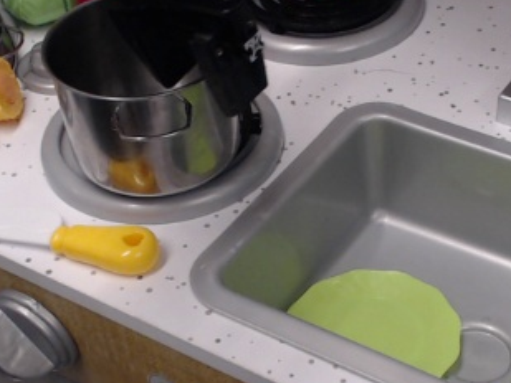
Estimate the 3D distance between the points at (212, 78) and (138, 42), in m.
0.054
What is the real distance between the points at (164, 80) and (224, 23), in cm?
7.9
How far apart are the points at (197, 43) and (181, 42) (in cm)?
6.8
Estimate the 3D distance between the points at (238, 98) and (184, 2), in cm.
5.7
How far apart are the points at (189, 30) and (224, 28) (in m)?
0.027
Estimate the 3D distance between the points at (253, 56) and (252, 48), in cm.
0.4
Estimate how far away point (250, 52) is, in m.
0.432
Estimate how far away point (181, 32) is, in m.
0.458
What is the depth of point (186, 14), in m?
0.452
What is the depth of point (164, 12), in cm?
45.7
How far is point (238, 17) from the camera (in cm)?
42.1
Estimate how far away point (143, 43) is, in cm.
48.0
